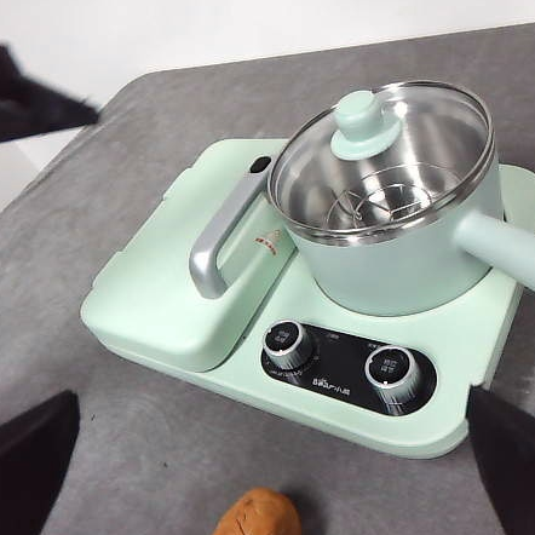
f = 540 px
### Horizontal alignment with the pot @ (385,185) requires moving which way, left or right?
right

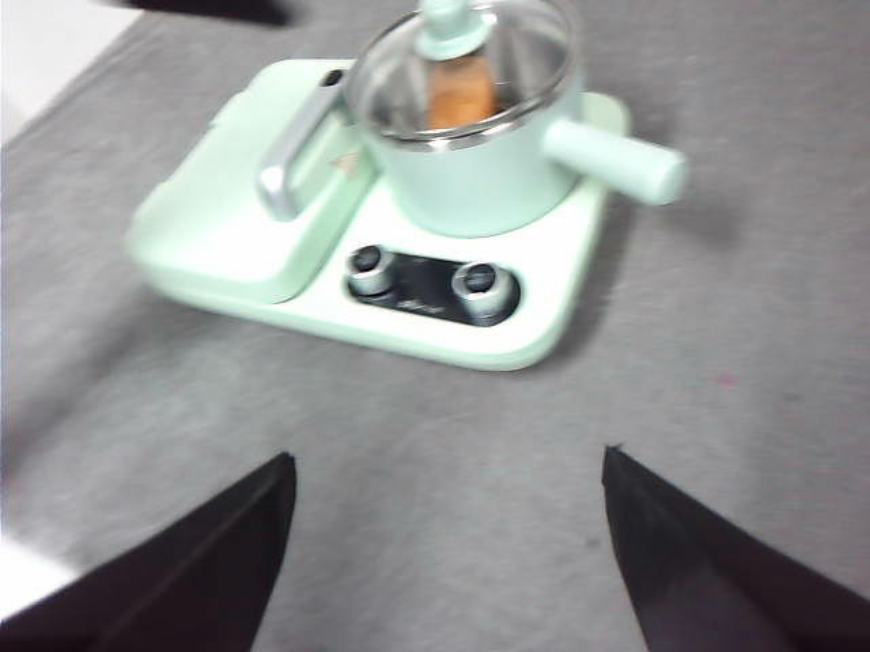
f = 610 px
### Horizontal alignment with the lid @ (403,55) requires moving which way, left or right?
left

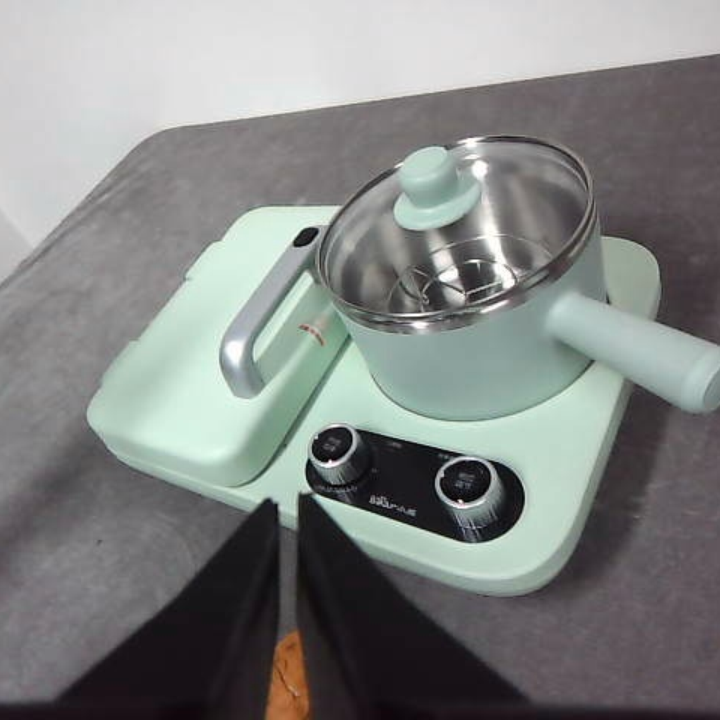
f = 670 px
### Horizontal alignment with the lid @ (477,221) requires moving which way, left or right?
right

